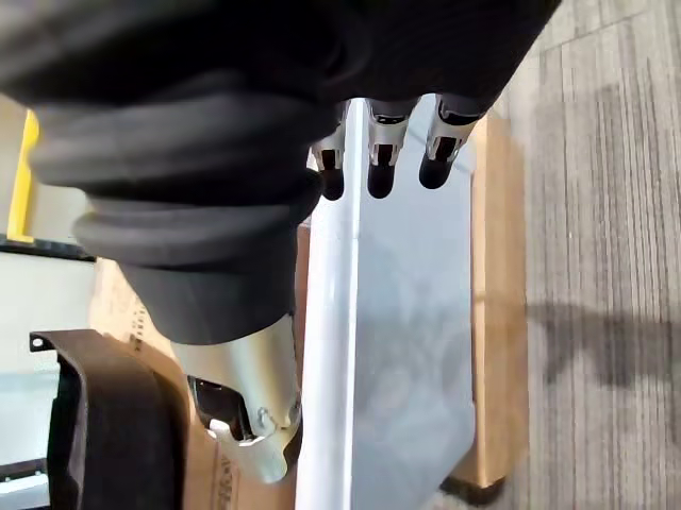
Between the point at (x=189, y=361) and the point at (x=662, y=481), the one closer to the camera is the point at (x=189, y=361).
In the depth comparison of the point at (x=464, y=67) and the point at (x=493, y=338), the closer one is the point at (x=464, y=67).
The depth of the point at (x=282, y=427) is 3 inches.
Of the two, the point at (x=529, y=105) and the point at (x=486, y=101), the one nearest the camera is the point at (x=486, y=101).
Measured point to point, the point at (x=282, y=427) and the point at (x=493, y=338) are 18 inches apart.
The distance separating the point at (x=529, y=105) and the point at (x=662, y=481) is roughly 24 inches.
